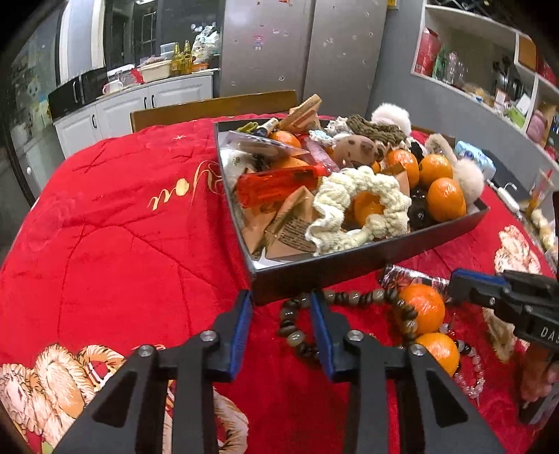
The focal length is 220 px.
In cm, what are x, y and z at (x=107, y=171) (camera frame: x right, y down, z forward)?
(-23.7, -9.4, 21.2)

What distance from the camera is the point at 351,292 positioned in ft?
0.427

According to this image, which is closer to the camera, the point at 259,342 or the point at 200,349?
the point at 200,349

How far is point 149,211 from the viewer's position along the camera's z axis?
6.55 inches

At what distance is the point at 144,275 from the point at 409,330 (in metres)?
0.177

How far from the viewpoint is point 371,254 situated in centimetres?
12.2

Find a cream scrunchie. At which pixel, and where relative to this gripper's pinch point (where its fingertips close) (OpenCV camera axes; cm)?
(363, 206), offset (5.8, -5.8, 0.8)

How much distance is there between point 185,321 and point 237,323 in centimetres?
4.5

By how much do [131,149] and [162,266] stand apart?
10.01 inches

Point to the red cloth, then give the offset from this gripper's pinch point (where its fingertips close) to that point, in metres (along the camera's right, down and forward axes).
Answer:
(115, 238), offset (-0.141, -0.036, 0.014)

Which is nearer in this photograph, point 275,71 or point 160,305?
point 160,305

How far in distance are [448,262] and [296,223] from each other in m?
0.165

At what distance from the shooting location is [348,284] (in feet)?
0.460

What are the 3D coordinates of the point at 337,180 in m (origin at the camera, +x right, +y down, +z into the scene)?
(0.034, -0.035, 0.120)

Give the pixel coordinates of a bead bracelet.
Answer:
[293, 328]

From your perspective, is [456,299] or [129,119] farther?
[129,119]

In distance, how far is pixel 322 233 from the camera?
11.3 cm

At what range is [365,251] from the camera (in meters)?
0.116

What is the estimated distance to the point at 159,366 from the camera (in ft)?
0.199

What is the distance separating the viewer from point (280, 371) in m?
0.100
